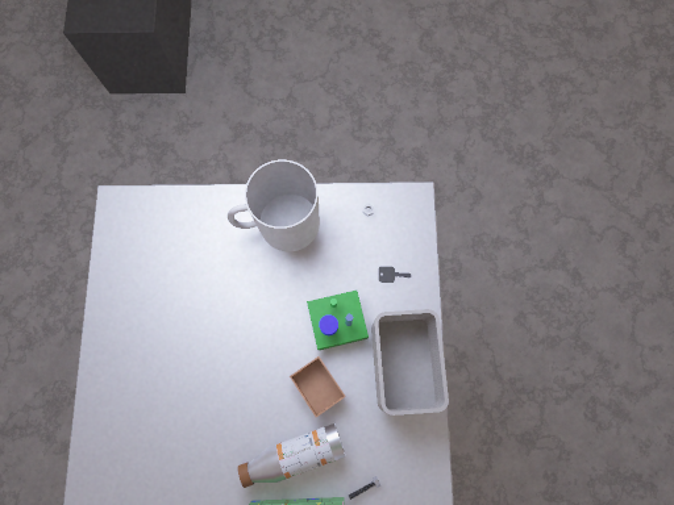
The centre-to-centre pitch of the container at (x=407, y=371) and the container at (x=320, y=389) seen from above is 5.1 inches.
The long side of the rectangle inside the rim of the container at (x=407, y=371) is 4.9 inches.
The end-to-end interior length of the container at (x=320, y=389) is 2.5 inches.
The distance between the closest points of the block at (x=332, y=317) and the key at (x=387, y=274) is 1.5 inches.
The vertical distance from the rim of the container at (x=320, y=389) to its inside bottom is 1.1 inches.
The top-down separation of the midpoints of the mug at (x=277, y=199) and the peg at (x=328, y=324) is 6.9 inches.
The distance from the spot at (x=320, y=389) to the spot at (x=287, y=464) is 4.4 inches.
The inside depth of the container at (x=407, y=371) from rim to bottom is 2.7 inches.
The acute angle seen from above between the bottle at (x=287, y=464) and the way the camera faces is 71°.
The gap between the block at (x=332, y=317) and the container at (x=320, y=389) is 0.4 inches.
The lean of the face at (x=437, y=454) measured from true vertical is 90°.
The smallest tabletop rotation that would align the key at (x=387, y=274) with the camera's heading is 86°.
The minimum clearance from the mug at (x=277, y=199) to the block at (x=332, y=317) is 3.3 inches.
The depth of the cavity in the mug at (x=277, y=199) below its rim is 4.7 inches.
